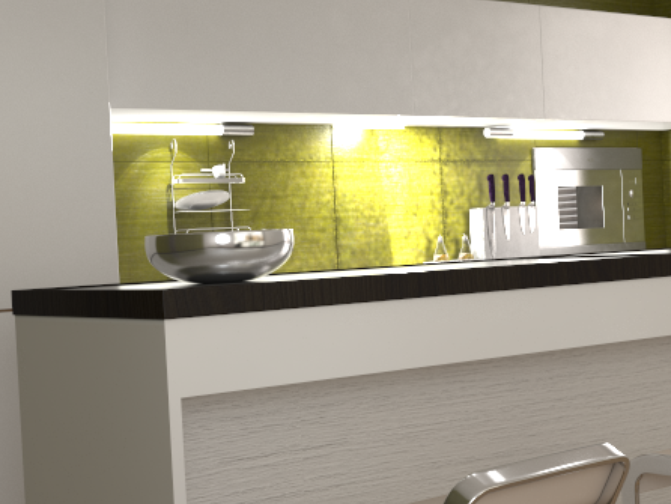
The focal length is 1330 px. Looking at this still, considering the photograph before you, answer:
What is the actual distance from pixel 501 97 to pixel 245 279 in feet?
7.76

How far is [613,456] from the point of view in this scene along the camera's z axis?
211 centimetres

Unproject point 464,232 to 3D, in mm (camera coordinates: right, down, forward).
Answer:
(506, -77, 5229)

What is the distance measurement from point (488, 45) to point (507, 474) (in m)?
3.12

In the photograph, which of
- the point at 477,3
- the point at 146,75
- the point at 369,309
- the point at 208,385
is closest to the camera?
the point at 208,385

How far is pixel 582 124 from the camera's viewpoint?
5360 millimetres

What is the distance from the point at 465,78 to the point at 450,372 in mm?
1993

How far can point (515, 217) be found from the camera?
519cm

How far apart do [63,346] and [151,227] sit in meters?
1.73

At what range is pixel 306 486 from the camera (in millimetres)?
2792

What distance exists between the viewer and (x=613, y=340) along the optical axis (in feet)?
10.1

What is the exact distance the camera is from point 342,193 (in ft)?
16.0

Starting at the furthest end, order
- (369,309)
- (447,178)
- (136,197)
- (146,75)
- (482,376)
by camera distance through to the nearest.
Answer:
(447,178)
(136,197)
(146,75)
(482,376)
(369,309)

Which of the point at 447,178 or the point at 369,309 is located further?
the point at 447,178

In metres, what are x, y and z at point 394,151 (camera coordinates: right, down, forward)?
(0.23, -0.38, 5.03)

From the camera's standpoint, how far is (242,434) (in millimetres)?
2703

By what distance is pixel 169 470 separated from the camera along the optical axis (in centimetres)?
238

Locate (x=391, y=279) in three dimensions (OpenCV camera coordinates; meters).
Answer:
(0.11, 0.05, 2.67)

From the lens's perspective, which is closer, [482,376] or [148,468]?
[148,468]

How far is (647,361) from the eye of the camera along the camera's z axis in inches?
135

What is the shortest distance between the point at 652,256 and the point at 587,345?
30 centimetres

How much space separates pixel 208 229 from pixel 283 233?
1780 millimetres

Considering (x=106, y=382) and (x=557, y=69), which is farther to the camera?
(x=557, y=69)
